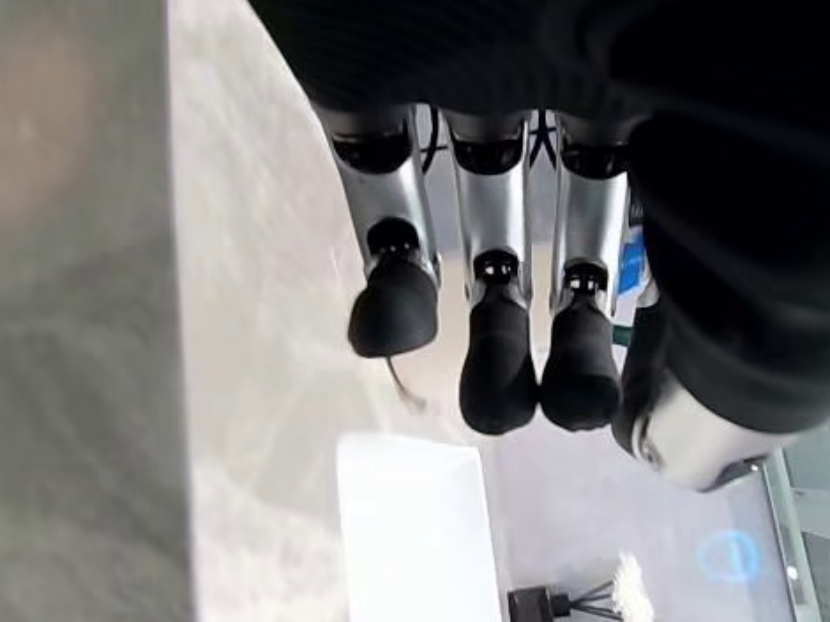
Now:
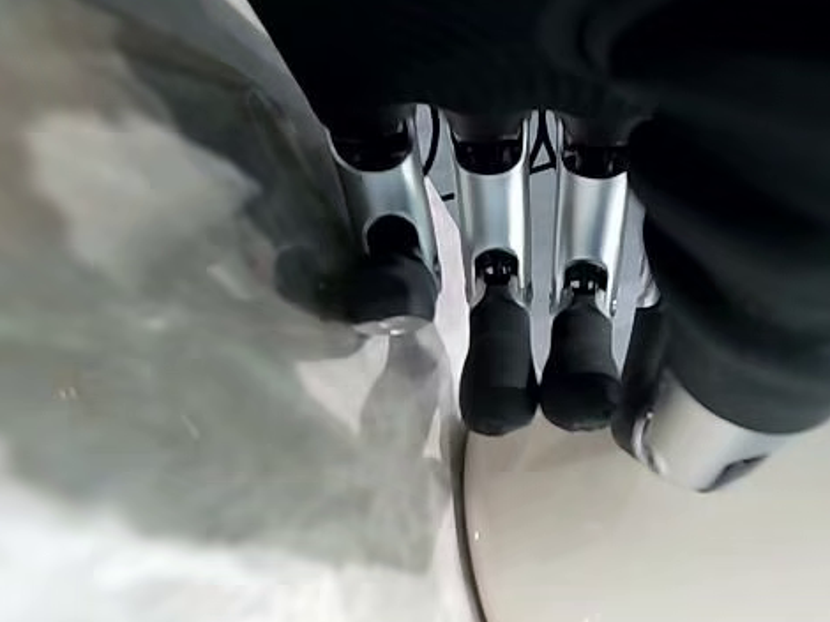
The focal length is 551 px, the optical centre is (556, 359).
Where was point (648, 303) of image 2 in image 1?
on the gripper
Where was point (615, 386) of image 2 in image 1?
on the gripper
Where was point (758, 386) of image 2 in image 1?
on the gripper
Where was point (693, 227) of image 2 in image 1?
on the gripper
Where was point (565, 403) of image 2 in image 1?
on the gripper
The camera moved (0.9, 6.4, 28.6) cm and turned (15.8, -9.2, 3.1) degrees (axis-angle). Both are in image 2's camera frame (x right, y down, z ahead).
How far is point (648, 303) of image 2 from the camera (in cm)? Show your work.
Same point in image 1: it moves with the camera, so can't triangulate
Estimated depth: about 10.3 cm
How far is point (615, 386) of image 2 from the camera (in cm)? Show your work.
Same point in image 1: it moves with the camera, so can't triangulate
Estimated depth: about 12.1 cm
